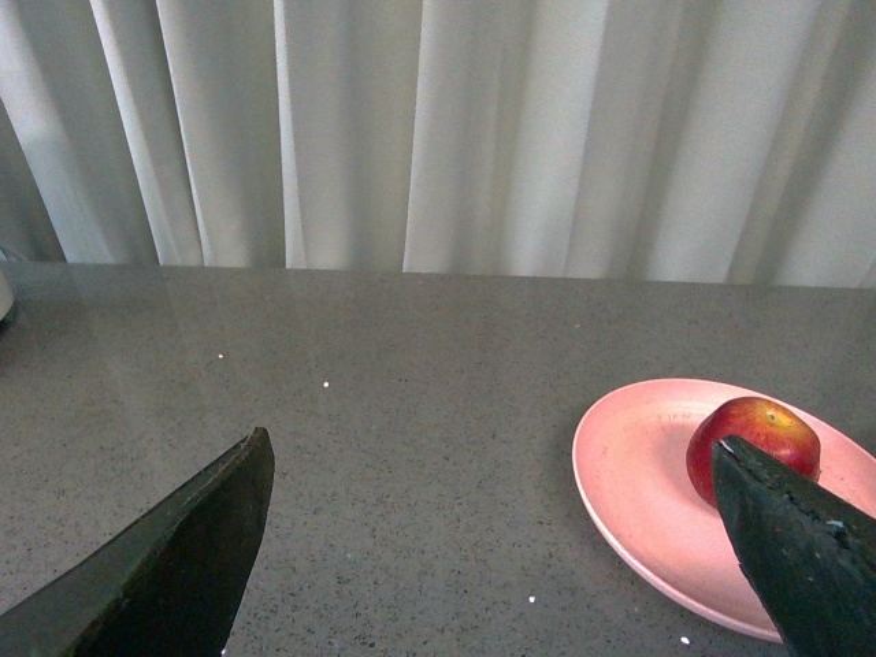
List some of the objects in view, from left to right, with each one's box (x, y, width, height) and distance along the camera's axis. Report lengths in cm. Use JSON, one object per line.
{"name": "white curtain", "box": [0, 0, 876, 287], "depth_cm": 60.9}
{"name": "pink plate", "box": [574, 379, 302, 263], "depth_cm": 40.8}
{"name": "red apple", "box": [686, 397, 135, 111], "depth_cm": 35.3}

